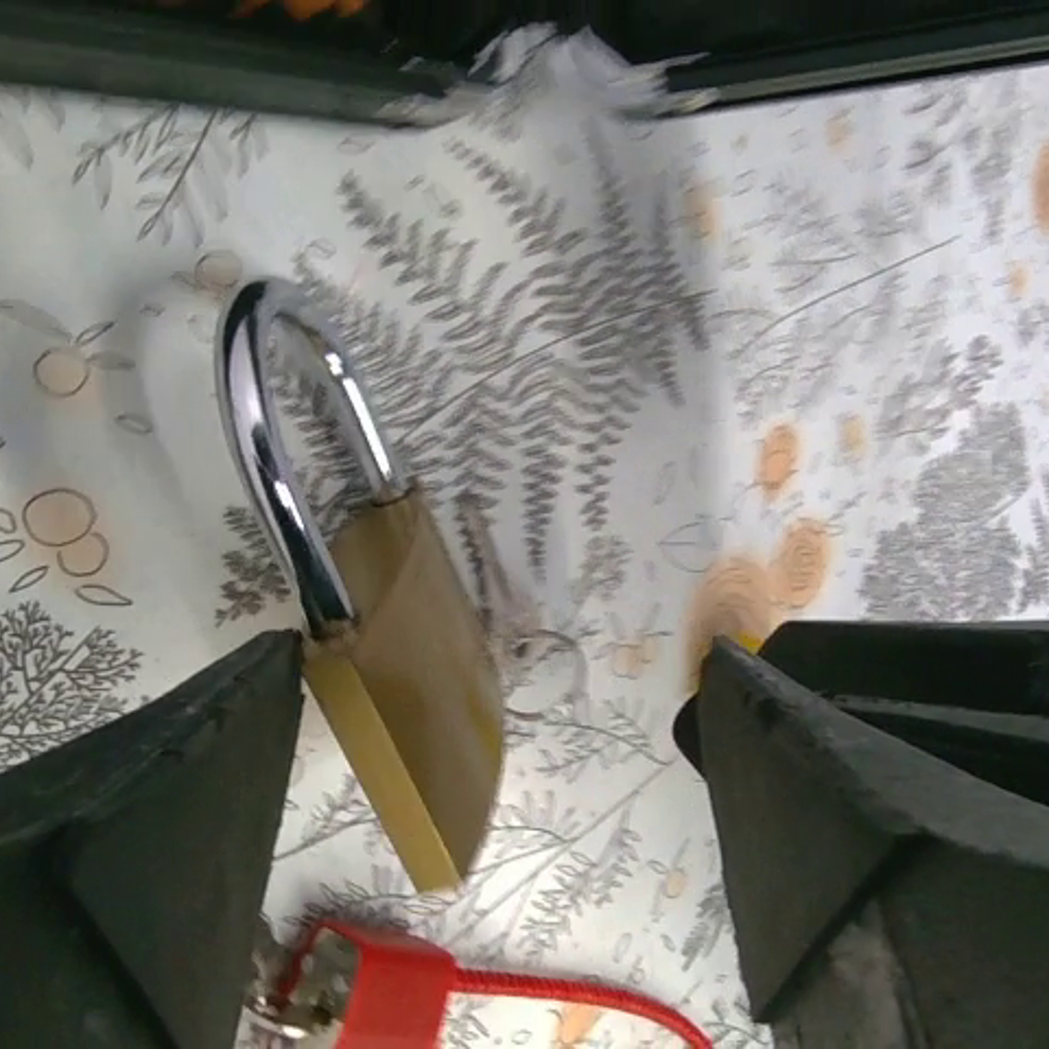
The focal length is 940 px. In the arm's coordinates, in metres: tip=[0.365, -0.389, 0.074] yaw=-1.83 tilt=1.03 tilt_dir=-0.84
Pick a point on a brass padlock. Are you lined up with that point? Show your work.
Brass padlock: at (403, 676)
Going straight down, the gripper lands at: (423, 636)
Error right in the picture ≈ -0.009 m
Error up in the picture ≈ -0.004 m
Picture right, in the arm's axes = (cos(yaw), sin(yaw)) = (cos(-1.83), sin(-1.83)) = (-0.256, -0.967)
Picture up, in the arm's axes = (-sin(yaw), cos(yaw)) = (0.967, -0.256)
Move = error right × picture right + error up × picture up = -0.009 × (-0.256, -0.967) + (-0.004) × (0.967, -0.256) = (-0.002, 0.010) m
New position = tip + move = (0.365, -0.389) + (-0.002, 0.010) = (0.363, -0.379) m
Length of the move = √((-0.002)² + 0.010²) = 0.010 m
Lined up (within 0.02 m)? 0.010 < 0.02, so yes
